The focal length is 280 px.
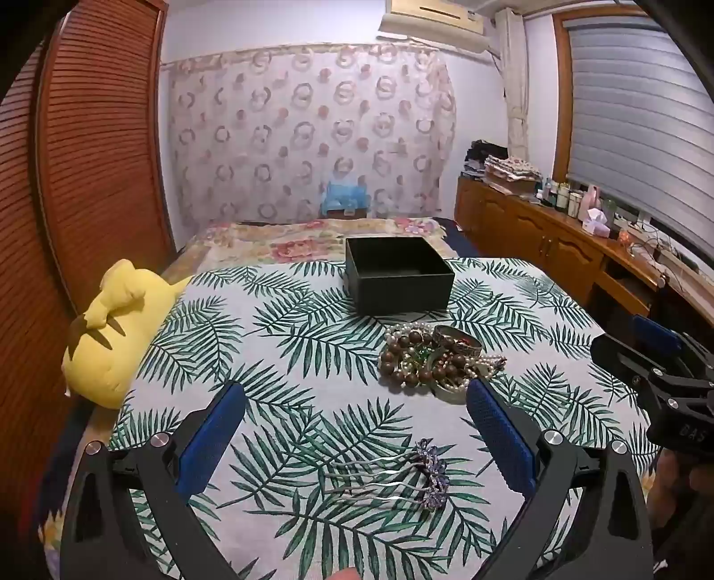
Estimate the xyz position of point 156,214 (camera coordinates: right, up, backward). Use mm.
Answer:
(-955, 424, -1003)

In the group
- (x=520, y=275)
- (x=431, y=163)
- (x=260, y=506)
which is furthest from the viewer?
(x=431, y=163)

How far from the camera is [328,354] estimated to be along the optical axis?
0.979ft

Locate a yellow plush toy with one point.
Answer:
(112, 335)

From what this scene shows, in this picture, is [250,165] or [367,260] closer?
[367,260]

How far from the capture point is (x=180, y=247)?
81.81 inches

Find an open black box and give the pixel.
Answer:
(397, 275)

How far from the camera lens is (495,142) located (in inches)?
74.65

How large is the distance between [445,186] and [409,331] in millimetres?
2269

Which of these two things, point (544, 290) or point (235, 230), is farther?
point (235, 230)

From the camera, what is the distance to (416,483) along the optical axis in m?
0.180

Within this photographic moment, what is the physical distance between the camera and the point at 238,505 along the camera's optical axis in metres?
0.154

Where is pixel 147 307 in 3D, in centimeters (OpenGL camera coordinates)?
(-51.8, -0.9, -53.3)

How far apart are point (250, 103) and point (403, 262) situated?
2027 millimetres

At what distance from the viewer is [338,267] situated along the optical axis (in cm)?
46.7

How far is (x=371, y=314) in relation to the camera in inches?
14.01

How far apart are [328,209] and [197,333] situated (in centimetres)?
188.9

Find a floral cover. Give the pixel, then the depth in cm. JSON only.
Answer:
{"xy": [313, 241], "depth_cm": 130.7}

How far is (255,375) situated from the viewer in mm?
268

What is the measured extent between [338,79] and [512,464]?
7.606ft
